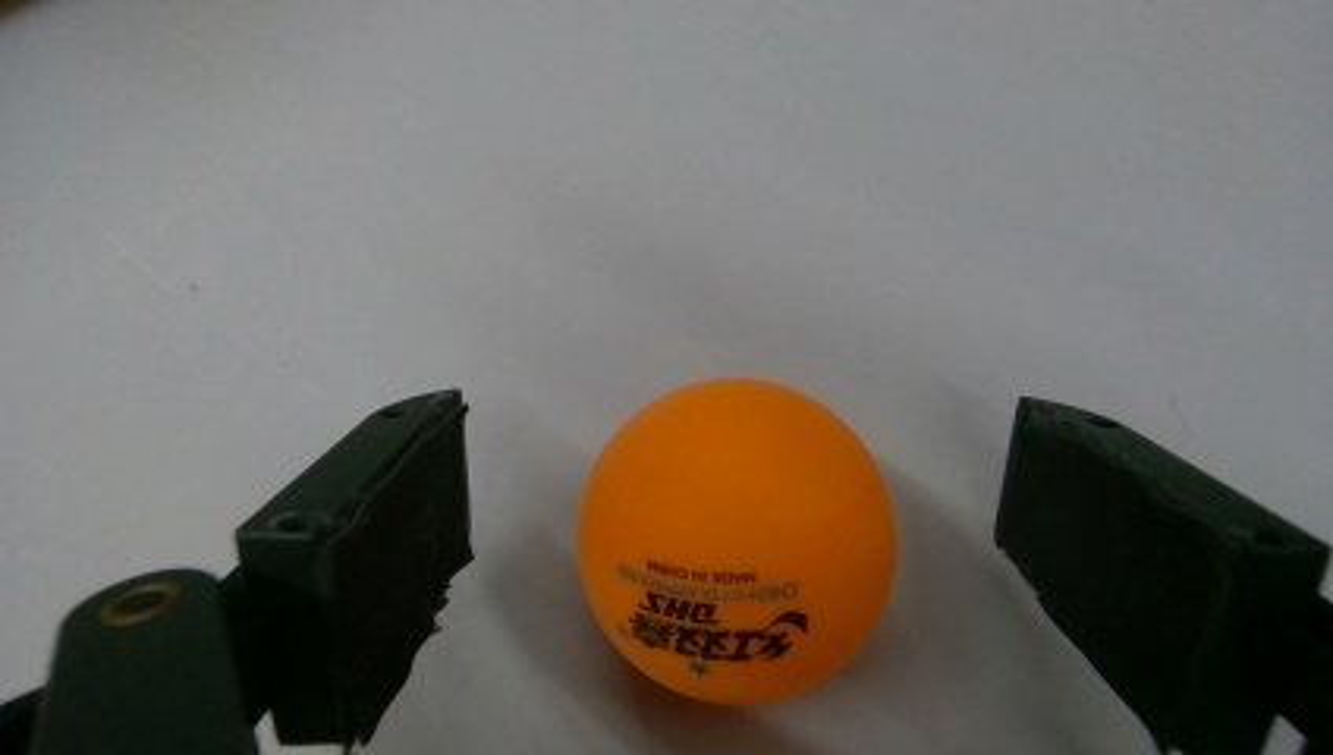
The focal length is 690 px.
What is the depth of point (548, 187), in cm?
15.1
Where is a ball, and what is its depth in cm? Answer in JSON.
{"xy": [737, 536], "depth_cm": 7.2}
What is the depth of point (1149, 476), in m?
0.07
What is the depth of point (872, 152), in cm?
15.2
